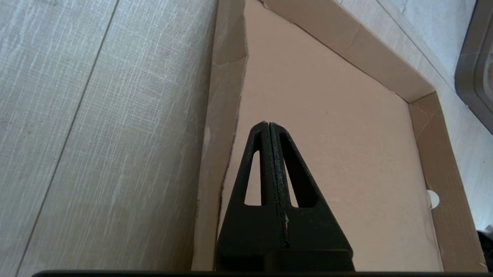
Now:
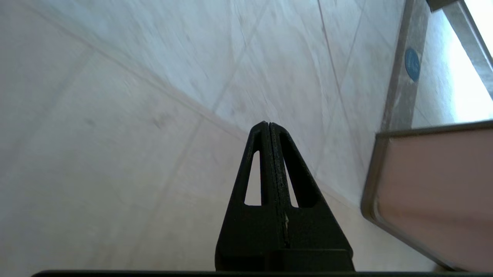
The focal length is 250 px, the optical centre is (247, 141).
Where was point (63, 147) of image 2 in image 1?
out of view
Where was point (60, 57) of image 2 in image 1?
out of view
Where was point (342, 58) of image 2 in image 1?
out of view
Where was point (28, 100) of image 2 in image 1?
out of view
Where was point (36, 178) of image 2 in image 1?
out of view
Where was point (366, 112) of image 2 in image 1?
out of view
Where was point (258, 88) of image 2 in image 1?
out of view
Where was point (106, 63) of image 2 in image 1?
out of view
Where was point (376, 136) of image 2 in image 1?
out of view
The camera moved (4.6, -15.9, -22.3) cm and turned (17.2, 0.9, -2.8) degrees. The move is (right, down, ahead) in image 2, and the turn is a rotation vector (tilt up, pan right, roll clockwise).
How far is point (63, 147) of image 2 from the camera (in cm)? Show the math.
Same point in image 1: out of view, so can't triangulate
Depth: about 36.7 cm
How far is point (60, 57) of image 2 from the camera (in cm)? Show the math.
Same point in image 1: out of view, so can't triangulate
Depth: about 38.0 cm
